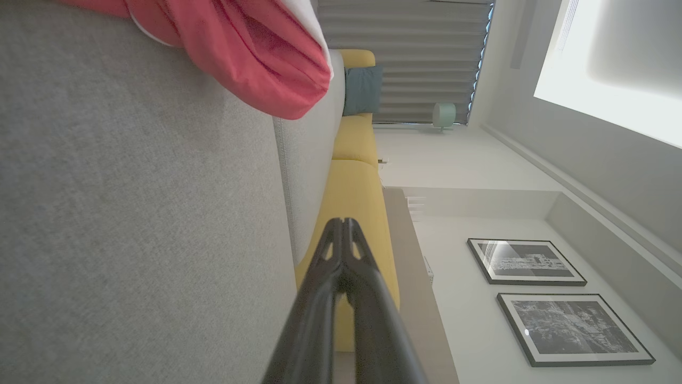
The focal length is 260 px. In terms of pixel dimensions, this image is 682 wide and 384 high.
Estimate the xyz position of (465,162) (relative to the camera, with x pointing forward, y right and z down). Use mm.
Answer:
(2536, 1217, -401)

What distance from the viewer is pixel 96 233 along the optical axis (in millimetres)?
124

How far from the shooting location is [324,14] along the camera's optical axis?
3054 mm

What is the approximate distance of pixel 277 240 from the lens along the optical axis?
0.404m

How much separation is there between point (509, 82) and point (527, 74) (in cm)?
33.7

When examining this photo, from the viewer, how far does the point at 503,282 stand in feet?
5.270

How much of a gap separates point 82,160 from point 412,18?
3804mm

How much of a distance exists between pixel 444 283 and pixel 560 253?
98.7 cm

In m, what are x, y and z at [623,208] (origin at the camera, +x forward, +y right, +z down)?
(1.773, 2.027, 0.031)

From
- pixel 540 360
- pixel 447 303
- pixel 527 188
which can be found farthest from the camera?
pixel 527 188

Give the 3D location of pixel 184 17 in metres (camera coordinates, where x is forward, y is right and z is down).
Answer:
(0.125, -0.078, -0.093)

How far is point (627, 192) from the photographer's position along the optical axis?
174.8 centimetres

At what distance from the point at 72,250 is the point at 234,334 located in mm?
187

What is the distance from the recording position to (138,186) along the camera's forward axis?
0.146 metres

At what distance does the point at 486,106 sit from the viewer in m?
3.557

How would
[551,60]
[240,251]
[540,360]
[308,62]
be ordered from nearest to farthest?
[308,62], [240,251], [540,360], [551,60]

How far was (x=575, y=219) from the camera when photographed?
74.90 inches

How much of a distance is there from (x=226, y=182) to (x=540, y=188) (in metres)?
2.543

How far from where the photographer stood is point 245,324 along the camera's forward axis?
0.939ft

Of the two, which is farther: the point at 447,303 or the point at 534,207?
the point at 534,207

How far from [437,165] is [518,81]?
5.484ft

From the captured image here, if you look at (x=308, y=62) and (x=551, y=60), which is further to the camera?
(x=551, y=60)
